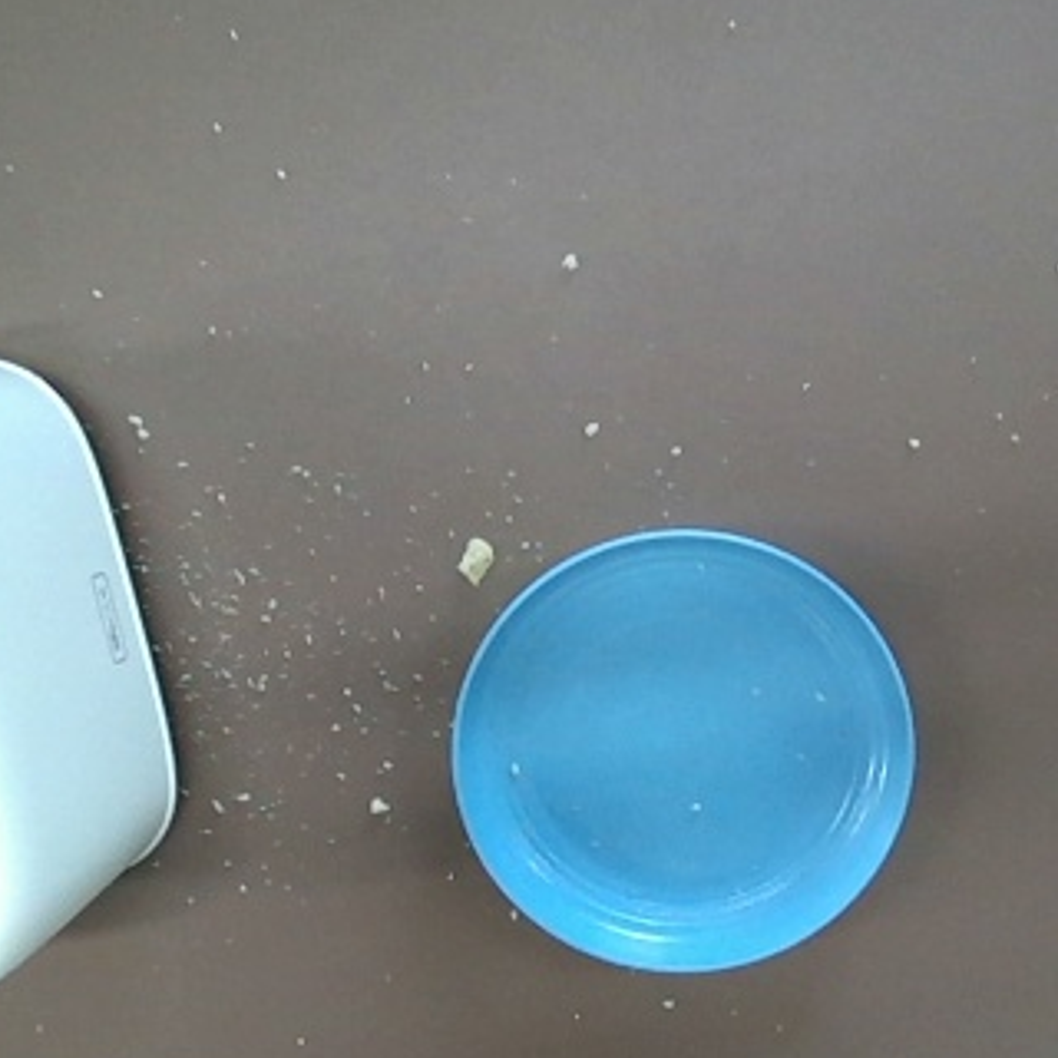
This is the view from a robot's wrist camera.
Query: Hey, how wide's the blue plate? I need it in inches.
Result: Measured across, the blue plate comes to 7.7 in.
